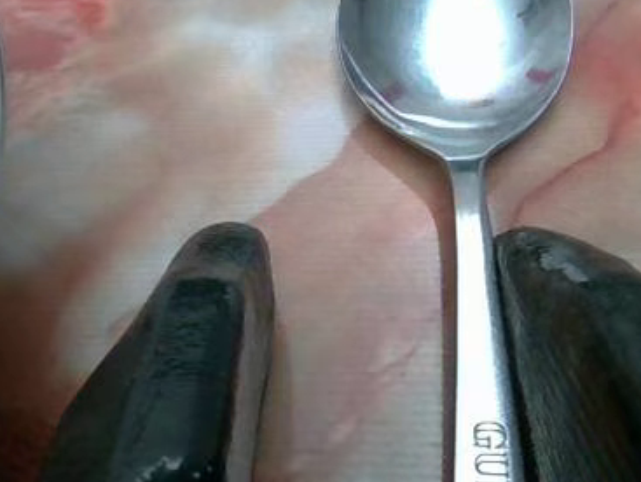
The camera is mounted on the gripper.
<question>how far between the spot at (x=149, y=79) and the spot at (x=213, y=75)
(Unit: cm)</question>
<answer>1.3 cm</answer>
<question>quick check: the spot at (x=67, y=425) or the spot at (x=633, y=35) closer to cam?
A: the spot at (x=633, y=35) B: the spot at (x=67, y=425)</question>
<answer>B</answer>
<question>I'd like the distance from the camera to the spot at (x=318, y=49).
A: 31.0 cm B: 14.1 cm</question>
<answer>B</answer>
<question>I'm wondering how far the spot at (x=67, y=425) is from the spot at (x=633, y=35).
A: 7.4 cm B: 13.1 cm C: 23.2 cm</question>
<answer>B</answer>
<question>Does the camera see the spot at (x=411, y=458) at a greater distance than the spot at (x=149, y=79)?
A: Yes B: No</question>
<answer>B</answer>
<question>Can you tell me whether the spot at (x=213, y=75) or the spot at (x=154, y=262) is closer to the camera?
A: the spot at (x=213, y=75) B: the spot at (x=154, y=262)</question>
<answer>B</answer>
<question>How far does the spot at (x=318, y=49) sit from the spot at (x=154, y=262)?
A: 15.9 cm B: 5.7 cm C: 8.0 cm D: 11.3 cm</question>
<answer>B</answer>
